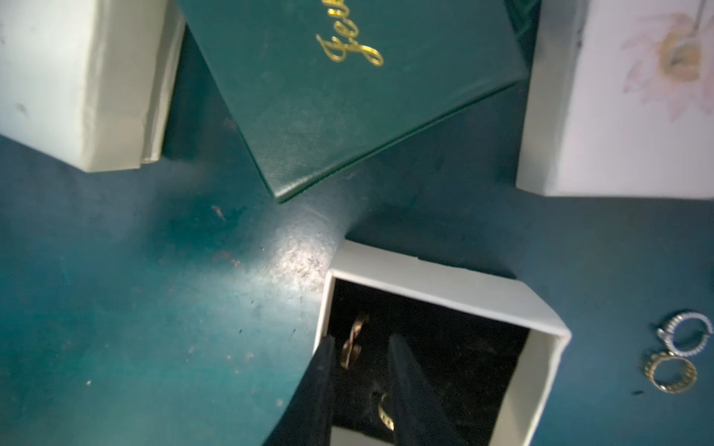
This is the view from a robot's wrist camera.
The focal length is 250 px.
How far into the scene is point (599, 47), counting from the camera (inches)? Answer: Around 3.1in.
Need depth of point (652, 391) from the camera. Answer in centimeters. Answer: I'd say 12.2cm.
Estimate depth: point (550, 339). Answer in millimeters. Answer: Roughly 86mm.
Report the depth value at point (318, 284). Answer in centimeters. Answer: 12.5cm or so.
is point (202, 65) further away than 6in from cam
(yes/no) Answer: No
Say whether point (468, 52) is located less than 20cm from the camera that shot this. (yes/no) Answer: Yes
